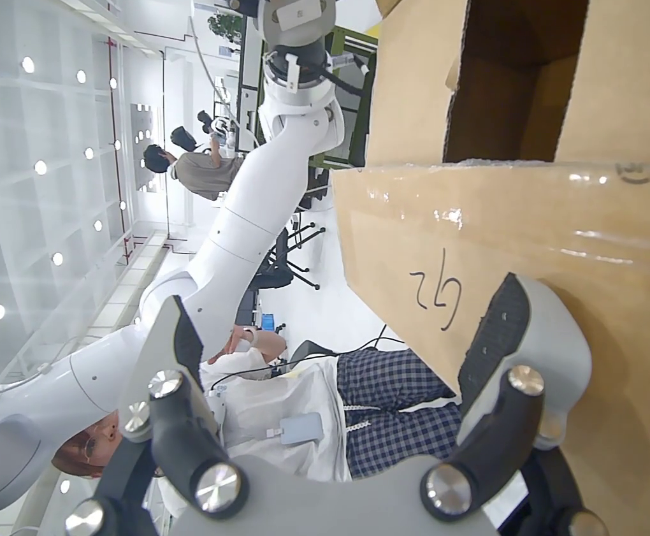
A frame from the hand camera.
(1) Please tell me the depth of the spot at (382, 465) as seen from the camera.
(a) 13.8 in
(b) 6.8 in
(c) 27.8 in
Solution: c
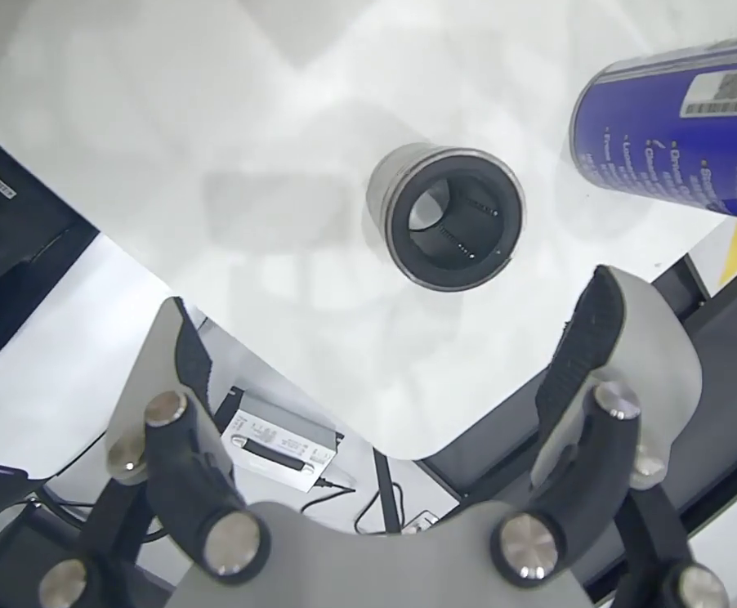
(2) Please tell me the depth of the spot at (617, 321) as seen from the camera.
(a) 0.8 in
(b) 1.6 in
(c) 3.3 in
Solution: c
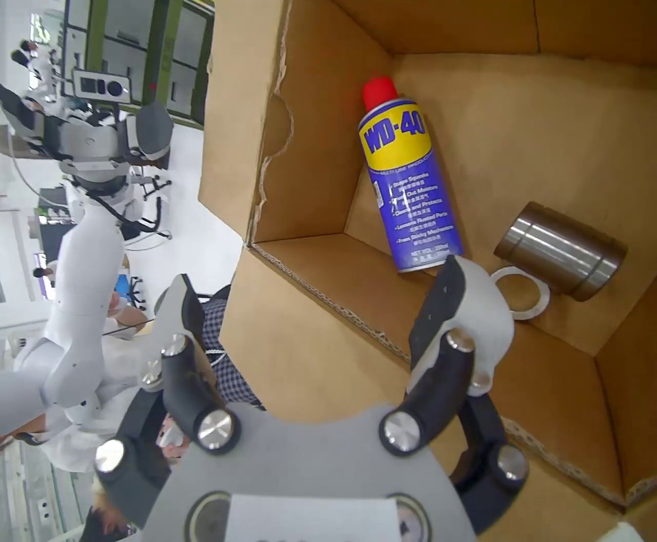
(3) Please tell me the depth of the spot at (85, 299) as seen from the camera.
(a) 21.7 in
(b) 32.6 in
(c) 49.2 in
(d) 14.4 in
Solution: d
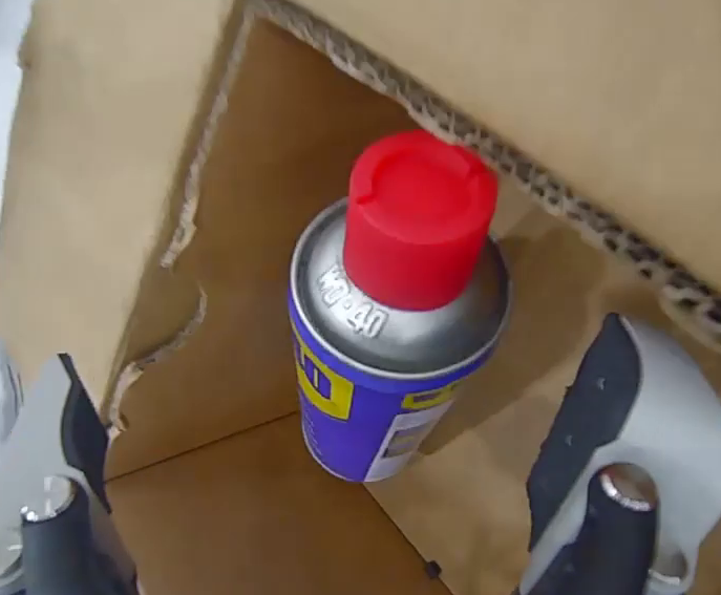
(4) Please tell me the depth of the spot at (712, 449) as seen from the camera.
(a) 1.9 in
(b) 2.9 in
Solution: b
